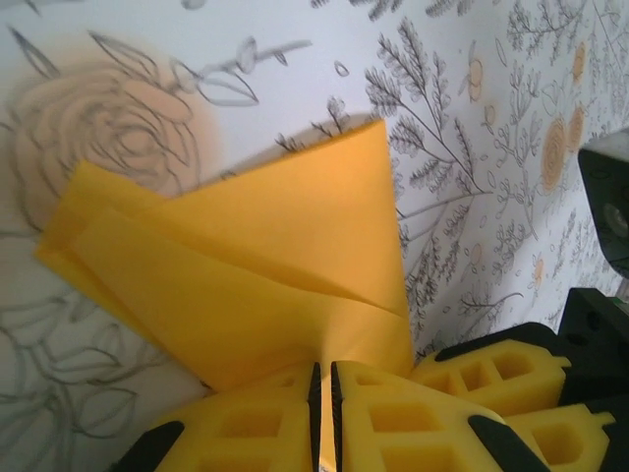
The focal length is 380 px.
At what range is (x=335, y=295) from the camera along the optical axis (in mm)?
96

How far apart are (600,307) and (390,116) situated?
0.10m

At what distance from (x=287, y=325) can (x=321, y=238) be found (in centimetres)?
2.1

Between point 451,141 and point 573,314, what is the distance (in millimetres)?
77

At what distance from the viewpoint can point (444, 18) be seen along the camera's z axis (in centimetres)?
11.3

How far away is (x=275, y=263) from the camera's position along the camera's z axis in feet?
0.27

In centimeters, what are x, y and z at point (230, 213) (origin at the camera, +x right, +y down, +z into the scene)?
(-1.6, -0.4, 7.2)

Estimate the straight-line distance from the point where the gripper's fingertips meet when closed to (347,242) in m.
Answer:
0.03

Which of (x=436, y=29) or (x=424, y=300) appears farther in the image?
(x=424, y=300)

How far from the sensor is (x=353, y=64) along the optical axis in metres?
0.09

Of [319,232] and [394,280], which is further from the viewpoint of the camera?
[394,280]

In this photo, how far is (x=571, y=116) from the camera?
0.720 ft

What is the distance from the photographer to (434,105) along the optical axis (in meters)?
0.12

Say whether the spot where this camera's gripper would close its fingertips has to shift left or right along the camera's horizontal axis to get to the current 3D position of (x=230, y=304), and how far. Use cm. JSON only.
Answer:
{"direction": "left", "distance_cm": 1.9}

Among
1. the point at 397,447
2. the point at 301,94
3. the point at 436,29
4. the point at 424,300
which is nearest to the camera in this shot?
the point at 397,447

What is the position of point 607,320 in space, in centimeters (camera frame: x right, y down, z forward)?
(9.2, 2.6, 12.0)

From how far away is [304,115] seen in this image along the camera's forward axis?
0.269 ft

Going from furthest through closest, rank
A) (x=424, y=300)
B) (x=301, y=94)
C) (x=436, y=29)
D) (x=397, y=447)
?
(x=424, y=300)
(x=436, y=29)
(x=301, y=94)
(x=397, y=447)

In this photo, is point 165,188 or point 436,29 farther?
point 436,29

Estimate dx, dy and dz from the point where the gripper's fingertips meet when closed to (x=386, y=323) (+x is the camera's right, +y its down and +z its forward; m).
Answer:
(0.019, -0.008, 0.022)

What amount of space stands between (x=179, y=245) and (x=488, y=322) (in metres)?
0.16

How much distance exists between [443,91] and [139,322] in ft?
0.35

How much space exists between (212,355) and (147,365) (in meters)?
0.01

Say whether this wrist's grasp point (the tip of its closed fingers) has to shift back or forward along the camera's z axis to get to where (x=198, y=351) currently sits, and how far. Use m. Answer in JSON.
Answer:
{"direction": "back", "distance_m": 0.022}

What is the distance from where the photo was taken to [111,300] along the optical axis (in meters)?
0.06

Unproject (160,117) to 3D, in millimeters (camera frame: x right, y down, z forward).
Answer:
(-25, -19, 61)

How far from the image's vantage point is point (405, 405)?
70 mm
